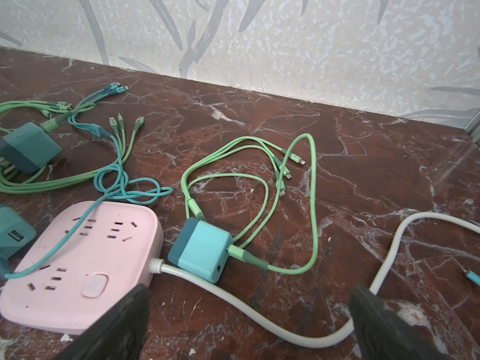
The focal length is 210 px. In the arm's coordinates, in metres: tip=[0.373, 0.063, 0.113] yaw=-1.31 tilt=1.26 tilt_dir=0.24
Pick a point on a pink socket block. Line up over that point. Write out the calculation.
Pink socket block: pixel (56, 300)
Going straight down, the gripper lands at: (237, 341)
Gap right in the picture ≈ -0.132 m
Gap up in the picture ≈ 0.019 m
Picture right, in the arm's axes = (cos(yaw), sin(yaw)) = (cos(-1.31), sin(-1.31)) = (0.258, -0.966)
Picture up, in the arm's axes = (-sin(yaw), cos(yaw)) = (0.966, 0.258)
Move = gap right × picture right + gap up × picture up = -0.132 × (0.258, -0.966) + 0.019 × (0.966, 0.258) = (-0.016, 0.132) m
Target = tip + move = (0.373, 0.063) + (-0.016, 0.132) = (0.357, 0.195) m
Distance to move = √((-0.016)² + 0.132²) = 0.133 m
Lined up already (within 0.02 m)? 0.133 ≥ 0.02, so no
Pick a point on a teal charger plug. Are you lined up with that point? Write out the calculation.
Teal charger plug: pixel (198, 252)
Going straight down, the gripper lands at: (237, 341)
Gap right in the picture ≈ -0.035 m
Gap up in the picture ≈ 0.055 m
Picture right, in the arm's axes = (cos(yaw), sin(yaw)) = (cos(-1.31), sin(-1.31)) = (0.258, -0.966)
Picture up, in the arm's axes = (-sin(yaw), cos(yaw)) = (0.966, 0.258)
Move = gap right × picture right + gap up × picture up = -0.035 × (0.258, -0.966) + 0.055 × (0.966, 0.258) = (0.044, 0.048) m
Target = tip + move = (0.373, 0.063) + (0.044, 0.048) = (0.417, 0.111) m
Distance to move = √(0.044² + 0.048²) = 0.065 m
Lined up (within 0.02 m)? 0.065 ≥ 0.02, so no
